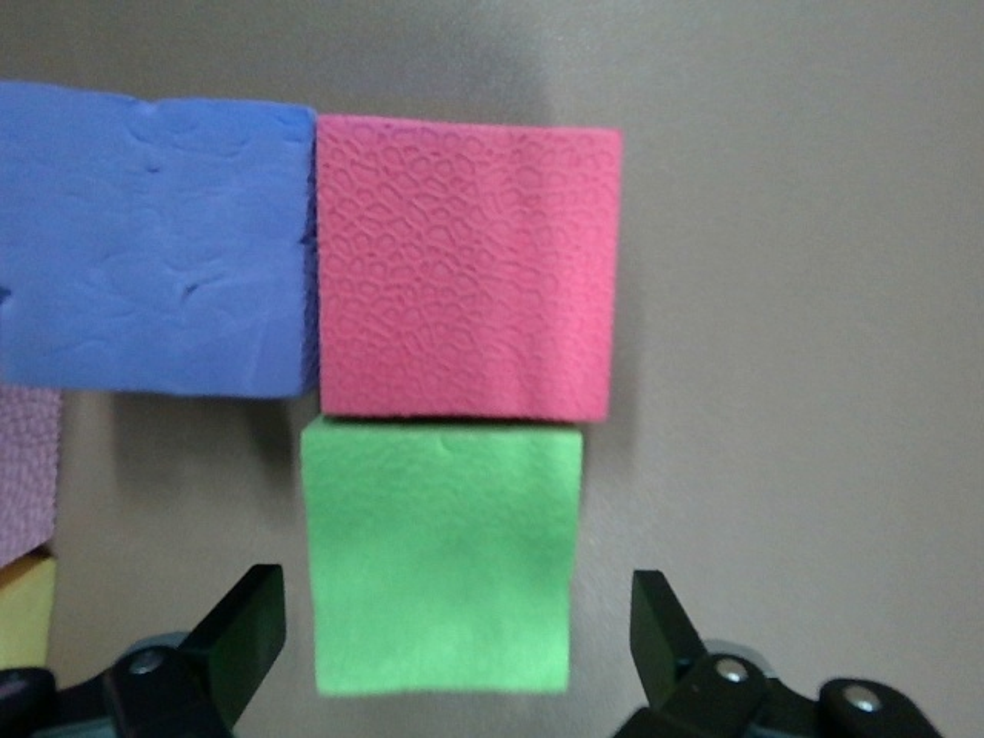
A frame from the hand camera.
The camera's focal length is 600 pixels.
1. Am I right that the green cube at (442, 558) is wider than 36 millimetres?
yes
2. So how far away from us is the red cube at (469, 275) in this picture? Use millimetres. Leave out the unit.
119
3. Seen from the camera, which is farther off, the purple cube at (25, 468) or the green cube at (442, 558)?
purple cube
